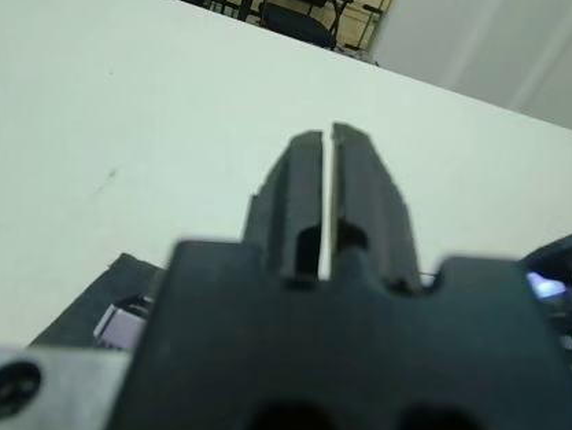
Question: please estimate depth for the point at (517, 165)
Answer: Roughly 514 mm.

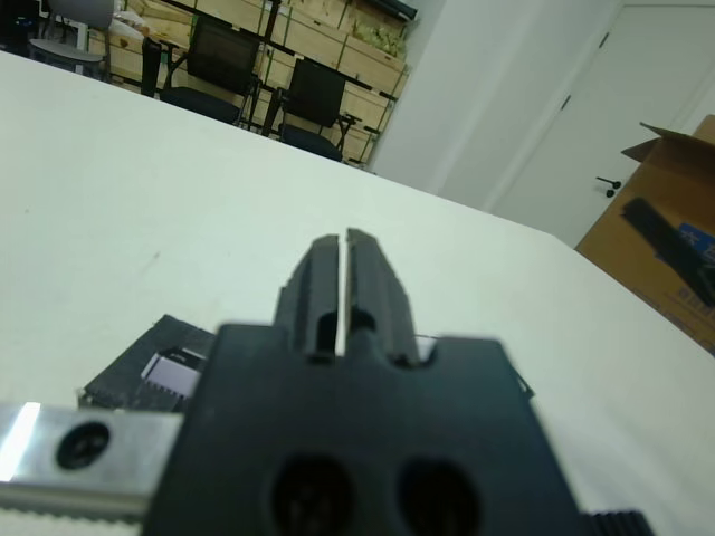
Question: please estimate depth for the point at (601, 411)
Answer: Roughly 286 mm.

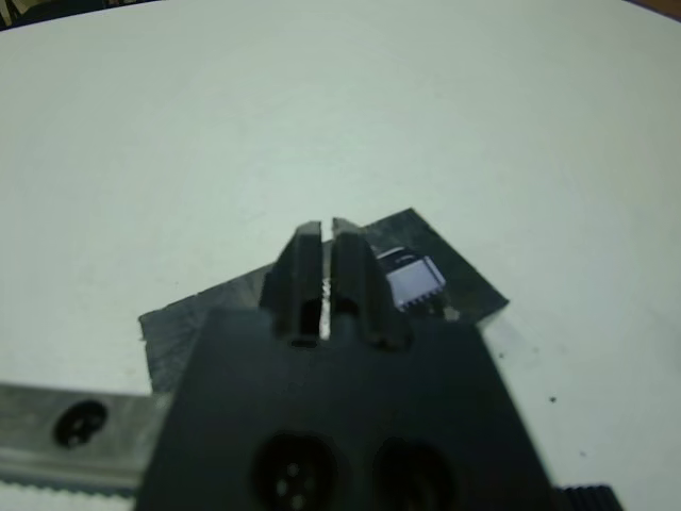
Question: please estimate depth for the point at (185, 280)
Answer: Roughly 138 mm.

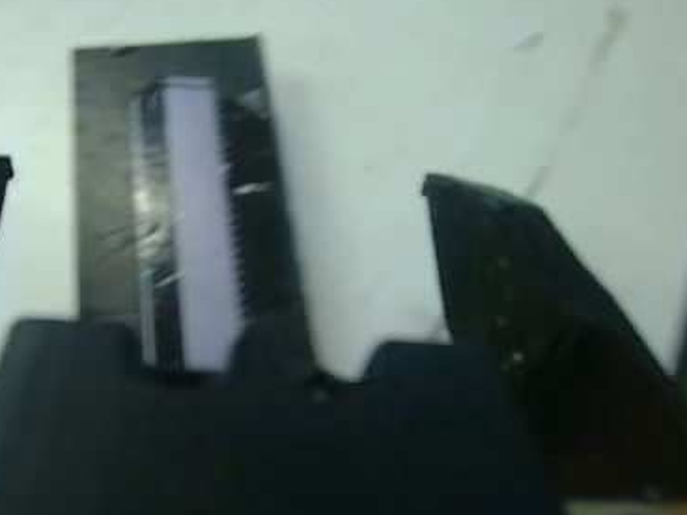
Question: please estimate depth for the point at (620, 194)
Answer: Roughly 181 mm.

